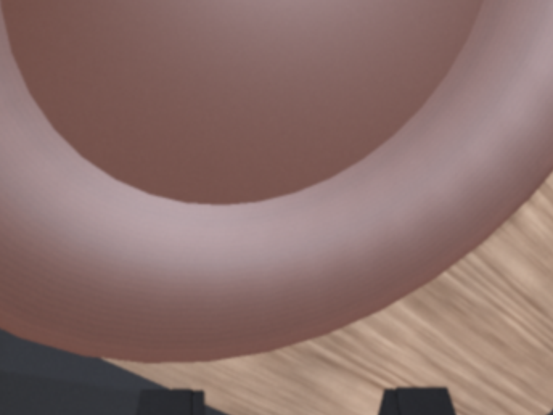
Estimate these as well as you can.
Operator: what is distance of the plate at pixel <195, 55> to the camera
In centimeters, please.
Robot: 23 centimeters
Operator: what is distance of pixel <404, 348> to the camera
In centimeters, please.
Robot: 34 centimeters
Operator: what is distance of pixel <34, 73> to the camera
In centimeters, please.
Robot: 21 centimeters
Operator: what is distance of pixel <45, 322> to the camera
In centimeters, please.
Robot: 24 centimeters
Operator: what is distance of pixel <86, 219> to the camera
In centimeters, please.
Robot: 24 centimeters
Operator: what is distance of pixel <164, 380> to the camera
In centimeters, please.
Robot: 30 centimeters
